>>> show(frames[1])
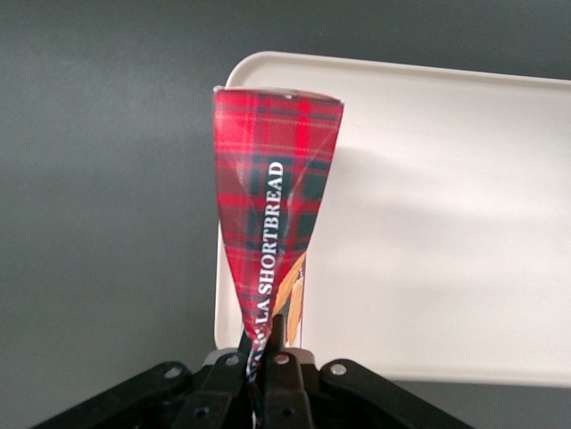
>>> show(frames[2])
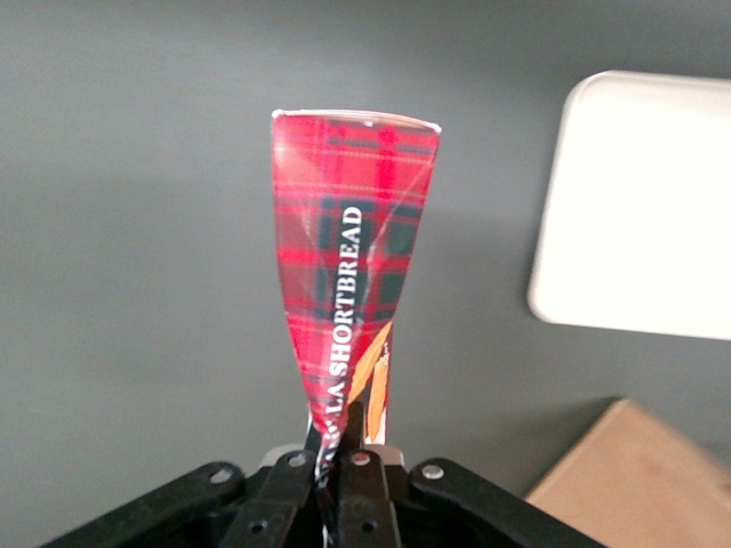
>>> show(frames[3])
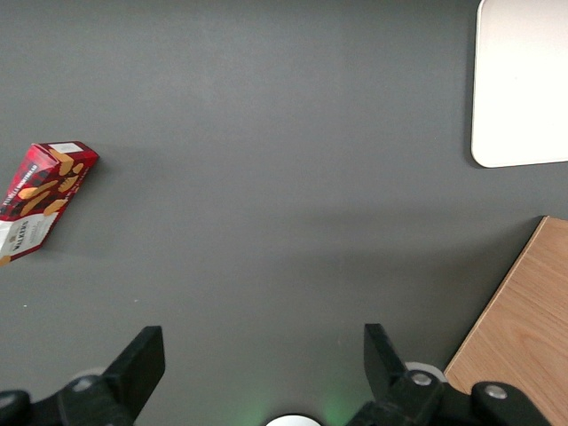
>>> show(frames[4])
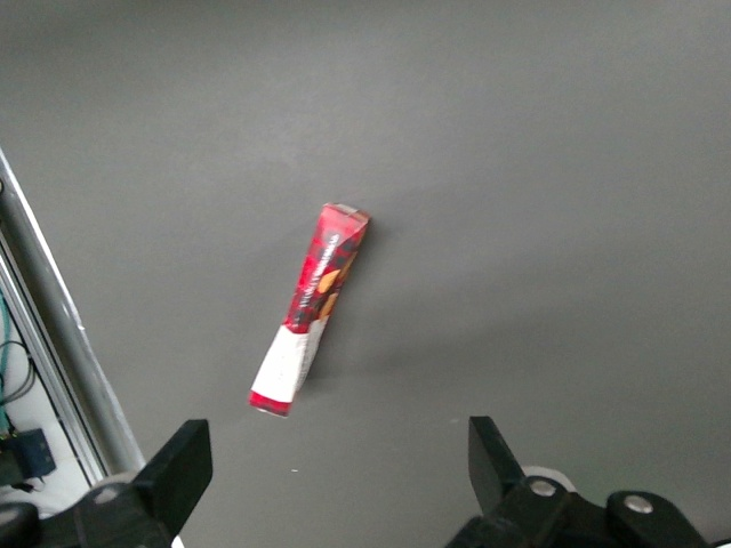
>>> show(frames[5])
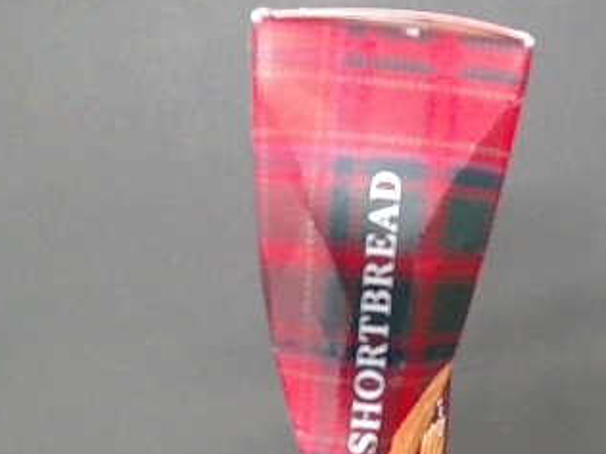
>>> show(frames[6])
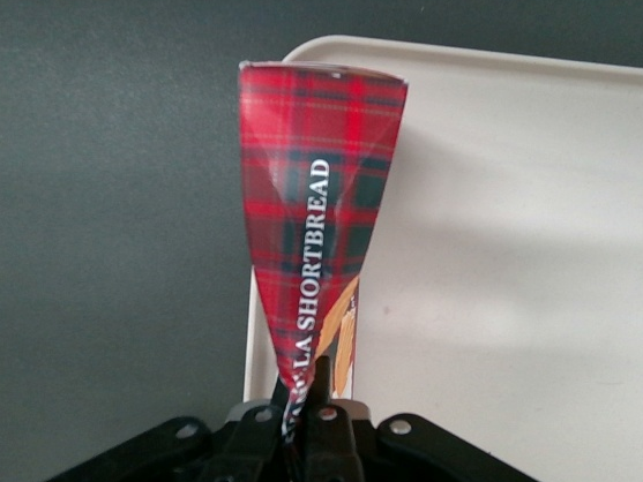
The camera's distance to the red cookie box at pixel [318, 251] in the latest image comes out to 107 millimeters.
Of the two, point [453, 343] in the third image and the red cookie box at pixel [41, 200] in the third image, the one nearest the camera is the red cookie box at pixel [41, 200] in the third image.
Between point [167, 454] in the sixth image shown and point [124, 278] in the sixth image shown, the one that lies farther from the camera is point [124, 278] in the sixth image shown.
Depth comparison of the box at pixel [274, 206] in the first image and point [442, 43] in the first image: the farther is point [442, 43] in the first image.
